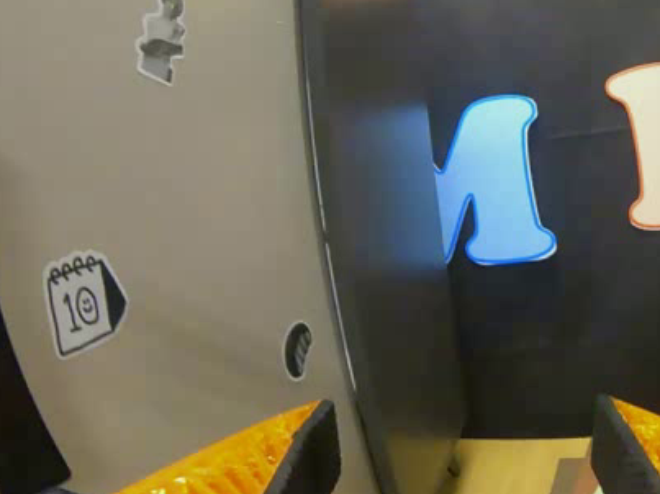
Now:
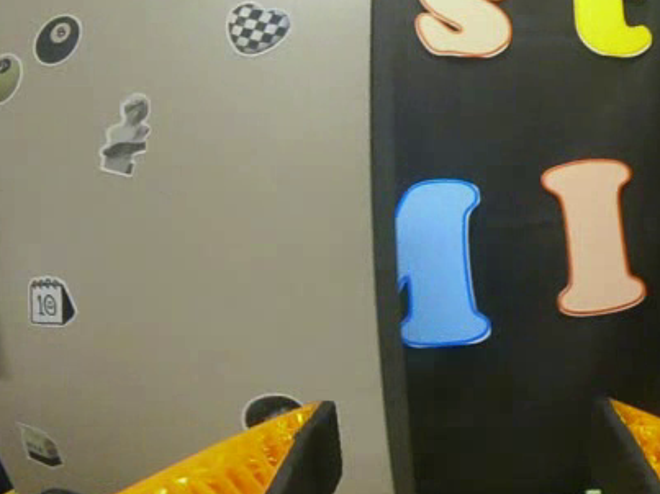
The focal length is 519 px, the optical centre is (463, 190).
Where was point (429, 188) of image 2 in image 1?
[487, 105]
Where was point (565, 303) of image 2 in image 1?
[637, 216]
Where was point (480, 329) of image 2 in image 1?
[546, 245]
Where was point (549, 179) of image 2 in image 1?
[613, 86]
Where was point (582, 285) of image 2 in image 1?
[654, 196]
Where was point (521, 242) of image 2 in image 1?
[584, 154]
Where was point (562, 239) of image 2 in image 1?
[630, 148]
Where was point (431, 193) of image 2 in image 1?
[489, 109]
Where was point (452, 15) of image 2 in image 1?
out of view
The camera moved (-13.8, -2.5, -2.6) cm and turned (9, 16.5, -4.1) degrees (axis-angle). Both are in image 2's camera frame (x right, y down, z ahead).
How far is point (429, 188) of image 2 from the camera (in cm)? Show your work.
In image 1: (487, 105)
Lens distortion: too large to triangulate
Estimated depth: about 84.8 cm
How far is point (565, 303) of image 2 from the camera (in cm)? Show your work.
In image 1: (637, 216)
Lens distortion: too large to triangulate
Estimated depth: about 84.6 cm
